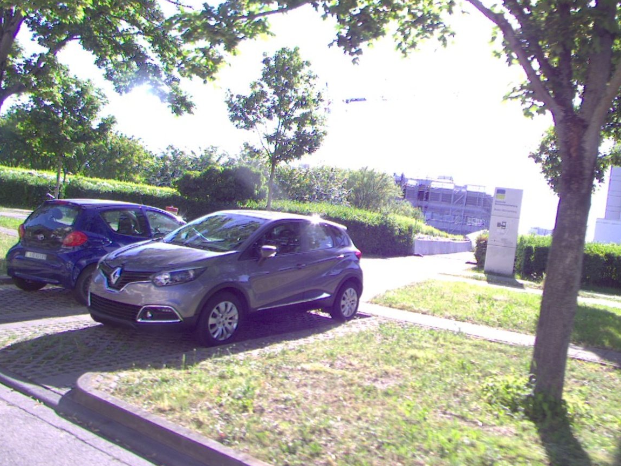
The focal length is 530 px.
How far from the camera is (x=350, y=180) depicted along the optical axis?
176ft

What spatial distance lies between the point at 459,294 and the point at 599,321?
3.09m

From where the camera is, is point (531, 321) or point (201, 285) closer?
point (201, 285)

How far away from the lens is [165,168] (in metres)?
47.2

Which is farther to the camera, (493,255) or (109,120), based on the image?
(109,120)

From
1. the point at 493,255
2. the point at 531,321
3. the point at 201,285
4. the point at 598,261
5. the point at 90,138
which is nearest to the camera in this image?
the point at 201,285

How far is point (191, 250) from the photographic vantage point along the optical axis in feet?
21.4

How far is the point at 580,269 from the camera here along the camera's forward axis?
465 centimetres

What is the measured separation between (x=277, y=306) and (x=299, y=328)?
3.07 feet

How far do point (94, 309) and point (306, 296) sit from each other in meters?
2.59

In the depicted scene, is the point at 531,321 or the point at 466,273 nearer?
the point at 531,321

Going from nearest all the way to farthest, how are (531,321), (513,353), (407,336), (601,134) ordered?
(601,134) < (513,353) < (407,336) < (531,321)

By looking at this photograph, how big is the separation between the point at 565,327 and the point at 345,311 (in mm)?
4085

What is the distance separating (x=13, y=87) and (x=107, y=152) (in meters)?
41.7

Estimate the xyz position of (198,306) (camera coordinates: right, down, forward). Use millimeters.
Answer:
(-1192, 779, 5973)

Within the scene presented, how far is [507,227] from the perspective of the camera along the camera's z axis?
65.0ft

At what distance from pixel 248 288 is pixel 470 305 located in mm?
5390

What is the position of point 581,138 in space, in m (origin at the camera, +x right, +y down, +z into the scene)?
(2.50, -0.84, 4.66)

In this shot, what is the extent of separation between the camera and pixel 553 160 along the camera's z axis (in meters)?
14.4

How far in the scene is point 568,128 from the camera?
4760 mm

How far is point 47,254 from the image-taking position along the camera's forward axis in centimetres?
807

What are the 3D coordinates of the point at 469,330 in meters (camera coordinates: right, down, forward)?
(2.47, 1.45, 8.01)

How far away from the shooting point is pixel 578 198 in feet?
15.1
